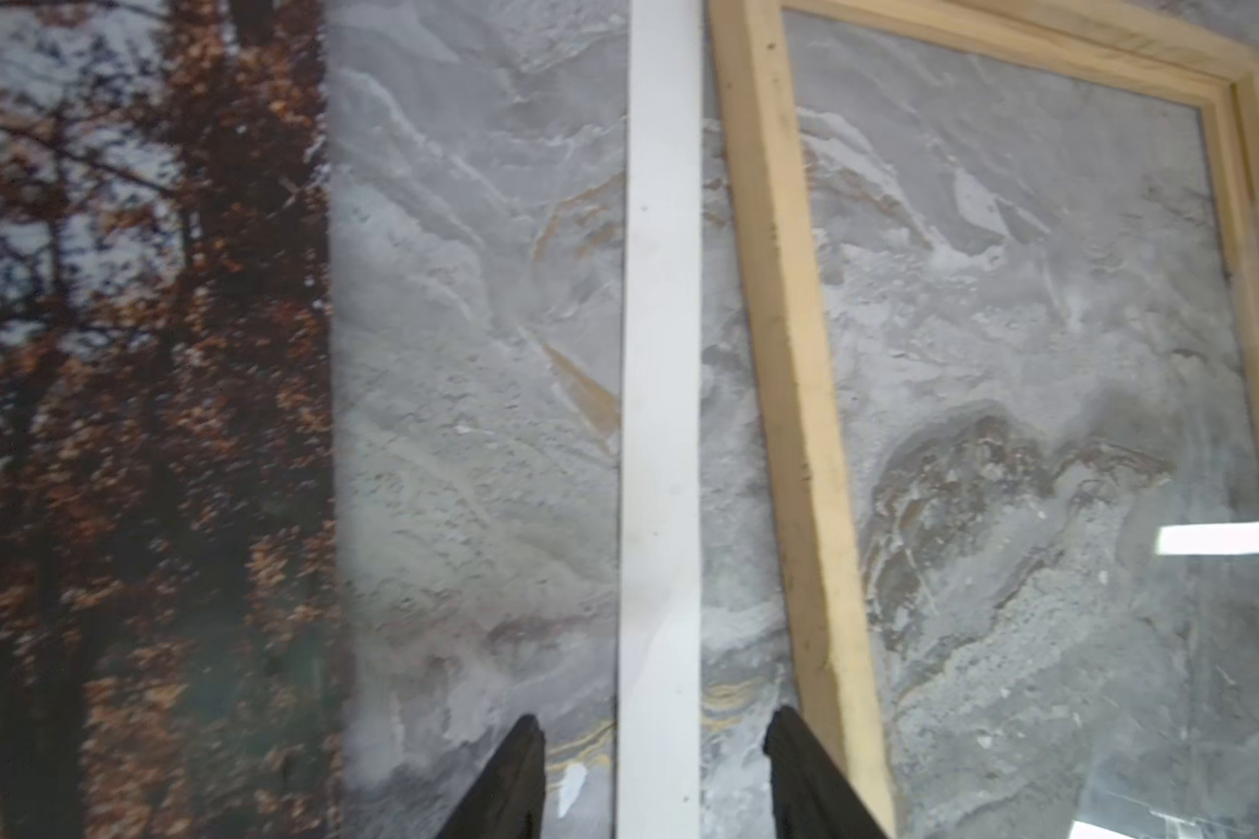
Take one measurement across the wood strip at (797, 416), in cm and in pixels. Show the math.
Real size: about 2.2 cm
Opposite edges: (764, 422), (837, 411)
Size in pixels = sqrt((837 - 764)^2 + (422 - 411)^2) = 74 px
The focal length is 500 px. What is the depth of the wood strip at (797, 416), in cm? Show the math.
Depth = focal length * real size / size in pixels = 500 * 2.2 / 74 = 14.9 cm
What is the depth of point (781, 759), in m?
0.08
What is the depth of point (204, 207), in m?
0.11
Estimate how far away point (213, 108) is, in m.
0.11
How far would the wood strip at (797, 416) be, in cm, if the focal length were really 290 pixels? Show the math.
Depth = focal length * real size / size in pixels = 290 * 2.2 / 74 = 8.6 cm
